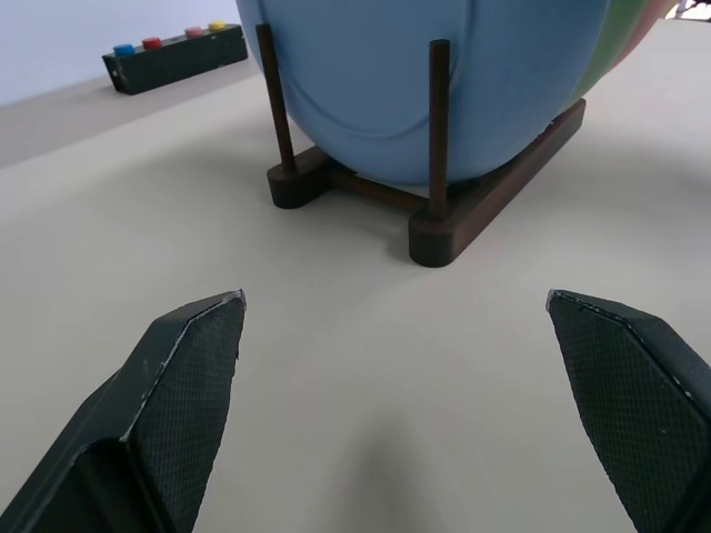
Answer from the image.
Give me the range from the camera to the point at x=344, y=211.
0.258 meters

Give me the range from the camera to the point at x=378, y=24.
0.181 meters

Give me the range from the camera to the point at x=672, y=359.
0.066 meters

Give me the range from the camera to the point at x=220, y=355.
0.087 meters

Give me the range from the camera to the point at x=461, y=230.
0.211 meters

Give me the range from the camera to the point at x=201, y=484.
0.074 meters

